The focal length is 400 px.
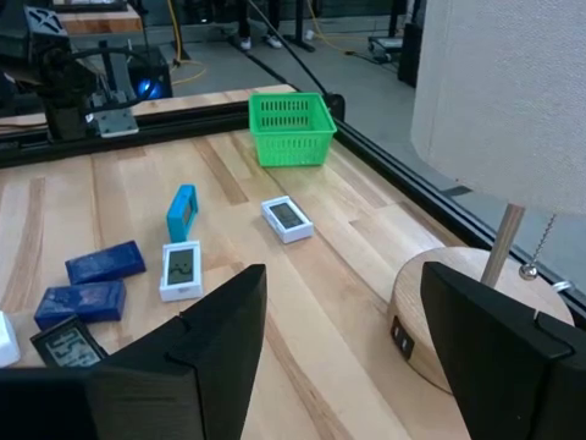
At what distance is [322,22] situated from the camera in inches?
198.82

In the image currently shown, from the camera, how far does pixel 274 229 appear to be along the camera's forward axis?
0.435 metres

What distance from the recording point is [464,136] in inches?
7.33

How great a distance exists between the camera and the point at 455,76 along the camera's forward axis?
18.1cm

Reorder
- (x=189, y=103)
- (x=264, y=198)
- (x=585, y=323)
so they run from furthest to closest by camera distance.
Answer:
(x=189, y=103), (x=264, y=198), (x=585, y=323)

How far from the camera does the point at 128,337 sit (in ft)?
1.068

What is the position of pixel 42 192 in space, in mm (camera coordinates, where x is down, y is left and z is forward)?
(-34, 306, 498)

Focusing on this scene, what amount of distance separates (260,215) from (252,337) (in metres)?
0.376

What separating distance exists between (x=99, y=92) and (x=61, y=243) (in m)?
0.294

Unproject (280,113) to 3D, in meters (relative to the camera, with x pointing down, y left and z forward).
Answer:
(-0.170, 0.020, 0.634)

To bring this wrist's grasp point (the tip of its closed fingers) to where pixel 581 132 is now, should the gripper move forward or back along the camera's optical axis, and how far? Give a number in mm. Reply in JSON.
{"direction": "forward", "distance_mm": 45}

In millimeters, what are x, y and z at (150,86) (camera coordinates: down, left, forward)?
(-681, 722, 2050)

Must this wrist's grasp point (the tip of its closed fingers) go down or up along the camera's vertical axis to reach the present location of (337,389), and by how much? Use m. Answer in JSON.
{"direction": "down", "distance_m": 0.106}

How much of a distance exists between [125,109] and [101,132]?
0.054 metres

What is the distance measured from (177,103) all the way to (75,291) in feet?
1.461

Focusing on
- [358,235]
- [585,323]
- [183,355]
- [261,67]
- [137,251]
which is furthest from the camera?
[261,67]

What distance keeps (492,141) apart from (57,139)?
0.569 m

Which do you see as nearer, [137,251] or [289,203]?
[137,251]

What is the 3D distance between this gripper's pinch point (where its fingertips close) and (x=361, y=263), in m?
0.295

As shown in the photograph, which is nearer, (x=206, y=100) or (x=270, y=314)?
(x=270, y=314)

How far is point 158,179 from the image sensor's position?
52.5 centimetres

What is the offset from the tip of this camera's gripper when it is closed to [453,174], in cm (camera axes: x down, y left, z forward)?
(-4.1, -6.6, 9.0)

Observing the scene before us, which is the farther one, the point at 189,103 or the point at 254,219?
the point at 189,103

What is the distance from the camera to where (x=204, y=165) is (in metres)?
0.557

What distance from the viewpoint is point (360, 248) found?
0.417 metres

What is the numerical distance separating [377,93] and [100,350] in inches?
127.15

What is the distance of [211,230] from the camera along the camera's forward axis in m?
0.440
